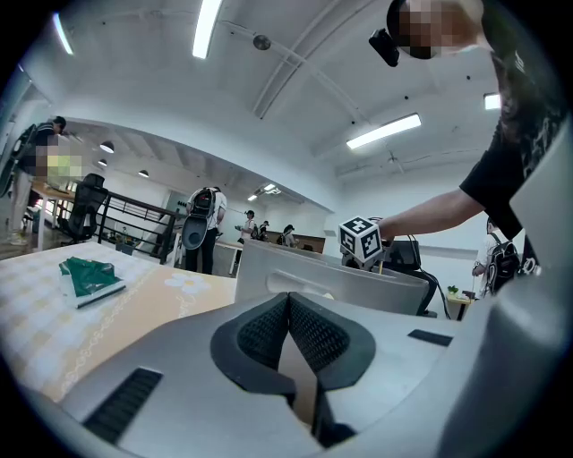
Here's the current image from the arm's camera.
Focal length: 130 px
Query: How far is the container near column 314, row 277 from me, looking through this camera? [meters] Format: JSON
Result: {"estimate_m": 0.131}
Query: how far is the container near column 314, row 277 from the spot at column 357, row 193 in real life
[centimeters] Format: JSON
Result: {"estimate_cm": 402.6}
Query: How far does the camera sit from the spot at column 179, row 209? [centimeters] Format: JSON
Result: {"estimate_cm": 548.7}
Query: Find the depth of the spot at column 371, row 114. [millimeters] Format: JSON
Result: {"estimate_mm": 1799}
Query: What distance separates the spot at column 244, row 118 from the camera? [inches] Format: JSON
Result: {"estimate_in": 93.3}
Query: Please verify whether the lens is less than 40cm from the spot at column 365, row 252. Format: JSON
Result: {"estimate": true}
